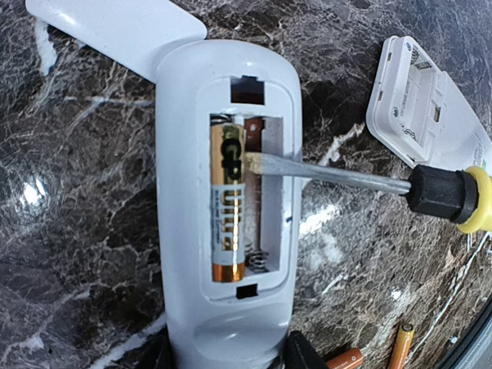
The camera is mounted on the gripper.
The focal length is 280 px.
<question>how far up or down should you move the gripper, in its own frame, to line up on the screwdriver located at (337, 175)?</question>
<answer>The gripper should go 6.3 centimeters up.</answer>
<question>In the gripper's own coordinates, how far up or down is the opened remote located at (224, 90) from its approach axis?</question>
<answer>Move the gripper 8.4 centimeters up.</answer>
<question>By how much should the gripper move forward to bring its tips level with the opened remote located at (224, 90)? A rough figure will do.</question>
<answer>1 centimeter forward.</answer>
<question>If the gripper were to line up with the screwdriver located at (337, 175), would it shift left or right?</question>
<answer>Right, that's it.</answer>
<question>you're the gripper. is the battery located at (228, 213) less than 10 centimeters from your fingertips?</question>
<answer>yes</answer>
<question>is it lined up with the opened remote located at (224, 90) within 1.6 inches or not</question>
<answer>no</answer>
